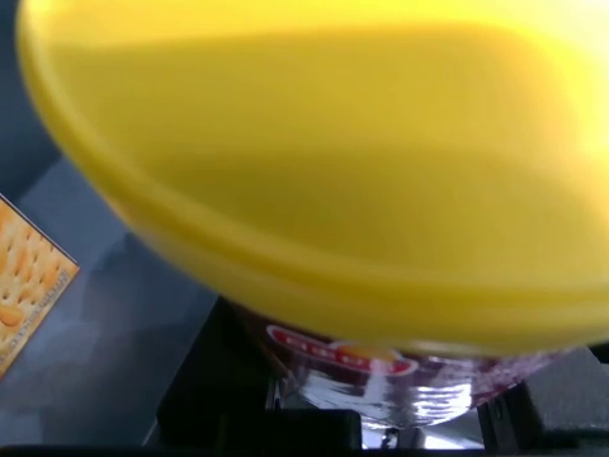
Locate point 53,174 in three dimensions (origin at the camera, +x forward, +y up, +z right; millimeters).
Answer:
(233, 29, -134)

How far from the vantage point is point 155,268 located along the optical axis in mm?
216

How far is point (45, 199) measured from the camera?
0.226m

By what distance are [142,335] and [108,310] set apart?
21 millimetres

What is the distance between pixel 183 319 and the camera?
20.3 centimetres

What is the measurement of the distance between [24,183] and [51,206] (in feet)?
0.065

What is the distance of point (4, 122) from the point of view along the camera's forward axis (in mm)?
241

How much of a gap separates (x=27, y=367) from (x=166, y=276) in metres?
0.069

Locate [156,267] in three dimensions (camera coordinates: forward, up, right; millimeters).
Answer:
(216, -20, -75)

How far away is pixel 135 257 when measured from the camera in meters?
0.218

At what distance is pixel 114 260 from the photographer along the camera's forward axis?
21.5 cm

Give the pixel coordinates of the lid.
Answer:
(374,178)

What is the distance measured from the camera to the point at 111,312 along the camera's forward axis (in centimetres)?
20.3

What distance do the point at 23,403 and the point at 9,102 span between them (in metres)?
0.166

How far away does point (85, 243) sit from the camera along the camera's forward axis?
21.8 centimetres
